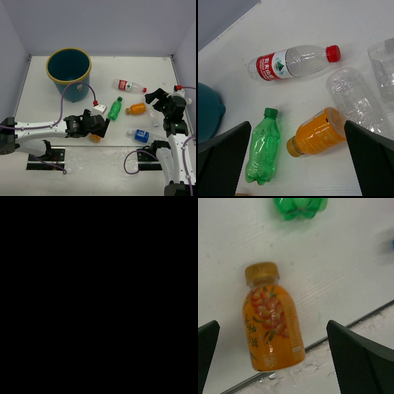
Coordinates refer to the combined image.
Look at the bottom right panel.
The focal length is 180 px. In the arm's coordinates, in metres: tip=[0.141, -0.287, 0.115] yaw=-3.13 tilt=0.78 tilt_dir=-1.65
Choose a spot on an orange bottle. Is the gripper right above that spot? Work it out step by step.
Orange bottle: at (270, 331)
Where the gripper would land: (268, 325)
Error right in the picture: about 0.003 m
Error up in the picture: about -0.007 m
Picture right, in the arm's axes = (cos(yaw), sin(yaw)) = (cos(-3.13), sin(-3.13)) = (-1.000, -0.012)
Picture up, in the arm's axes = (-sin(yaw), cos(yaw)) = (0.012, -1.000)
Move = error right * picture right + error up * picture up = 0.003 * (-1.000, -0.012) + (-0.007) * (0.012, -1.000) = (-0.003, 0.007) m
Goal = tip + move = (0.141, -0.287) + (-0.003, 0.007) = (0.138, -0.280) m
Length of the move = sqrt((-0.003)^2 + 0.007^2) = 0.008 m
Lined up (within 0.02 m)? 0.008 < 0.02, so yes
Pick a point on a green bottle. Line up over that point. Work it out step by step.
Green bottle: at (300, 201)
Where the gripper would land: (268, 325)
Error right in the picture: about 0.033 m
Error up in the picture: about 0.128 m
Picture right, in the arm's axes = (cos(yaw), sin(yaw)) = (cos(-3.13), sin(-3.13)) = (-1.000, -0.012)
Picture up, in the arm's axes = (-sin(yaw), cos(yaw)) = (0.012, -1.000)
Move = error right * picture right + error up * picture up = 0.033 * (-1.000, -0.012) + 0.128 * (0.012, -1.000) = (-0.031, -0.128) m
Goal = tip + move = (0.141, -0.287) + (-0.031, -0.128) = (0.110, -0.415) m
Length of the move = sqrt((-0.031)^2 + (-0.128)^2) = 0.132 m
Already lined up (within 0.02 m)? 0.132 >= 0.02, so no
